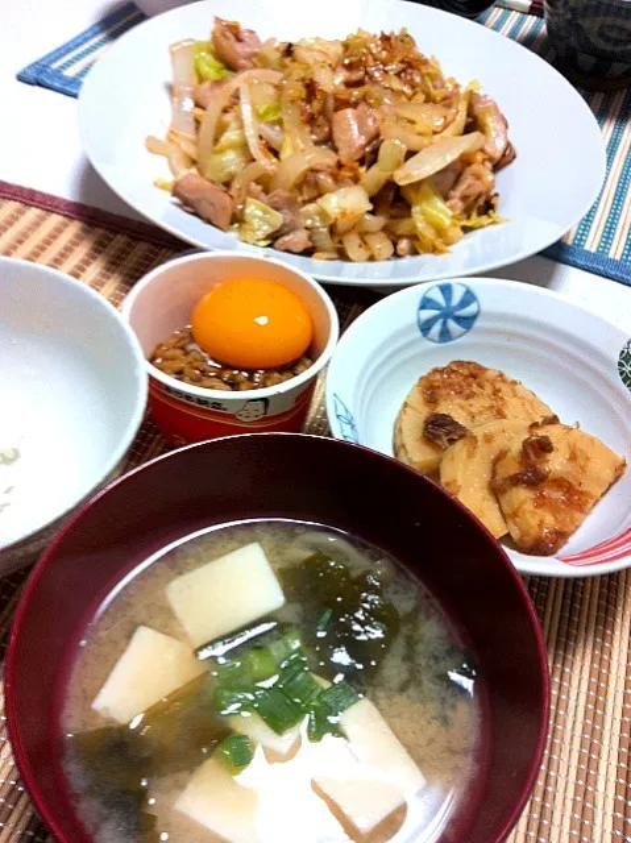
Which one is less deep in the scene, the red natto cup seen at (210, 405) or the chopped green onion seen at (278, 710)? Use a full sentence.

Between the red natto cup seen at (210, 405) and the chopped green onion seen at (278, 710), the one closer to the camera is the chopped green onion.

Which one is less deep in the scene, point (315, 556) or point (430, 225)? Use a full sentence.

Between point (315, 556) and point (430, 225), the one closer to the camera is point (315, 556).

Which one is less deep in the scene, the tofu cube seen at (225, 594) or point (41, 339)? Use a full sentence.

Between the tofu cube seen at (225, 594) and point (41, 339), the one closer to the camera is the tofu cube seen at (225, 594).

Work out how far point (194, 518) is from the camera's viewpoint. Use a full sentence.

The camera is separated from point (194, 518) by 321 millimetres.

How far would I have to move to get from the red natto cup seen at (210, 405) to the chopped green onion seen at (278, 710) in a straight line? Use a full sentence.

Between the red natto cup seen at (210, 405) and the chopped green onion seen at (278, 710), the distance is 97 millimetres.

